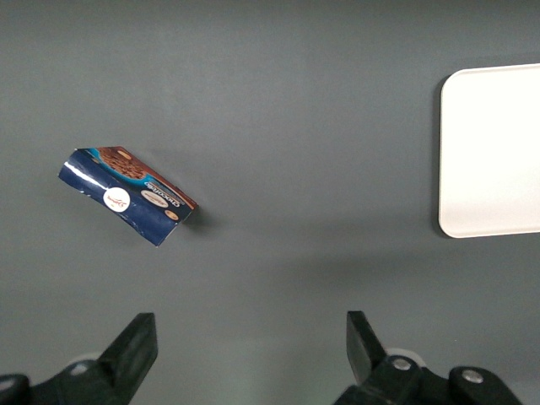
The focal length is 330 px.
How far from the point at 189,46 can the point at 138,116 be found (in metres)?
0.12

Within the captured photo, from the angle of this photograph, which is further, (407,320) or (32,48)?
(407,320)

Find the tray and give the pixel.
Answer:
[494,151]

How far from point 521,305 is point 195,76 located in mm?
647

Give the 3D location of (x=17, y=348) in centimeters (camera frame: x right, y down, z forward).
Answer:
(-43.2, 23.9, 55.2)

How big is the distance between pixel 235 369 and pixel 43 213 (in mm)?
404

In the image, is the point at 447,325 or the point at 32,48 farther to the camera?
the point at 447,325

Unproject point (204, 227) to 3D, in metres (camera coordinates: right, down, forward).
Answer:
(-0.106, 0.032, 0.510)

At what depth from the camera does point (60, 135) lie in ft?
1.52

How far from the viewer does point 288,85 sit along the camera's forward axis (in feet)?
1.50

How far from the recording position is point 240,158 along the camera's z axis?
48.3 centimetres

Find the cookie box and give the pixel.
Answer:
[126,194]

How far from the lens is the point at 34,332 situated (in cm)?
54.7

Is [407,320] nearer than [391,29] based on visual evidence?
No

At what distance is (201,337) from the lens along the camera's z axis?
21.97 inches

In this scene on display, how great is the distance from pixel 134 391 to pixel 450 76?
51.6 centimetres

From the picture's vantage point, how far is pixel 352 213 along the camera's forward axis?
50.8cm

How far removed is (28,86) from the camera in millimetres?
449

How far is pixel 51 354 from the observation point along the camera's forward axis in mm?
557
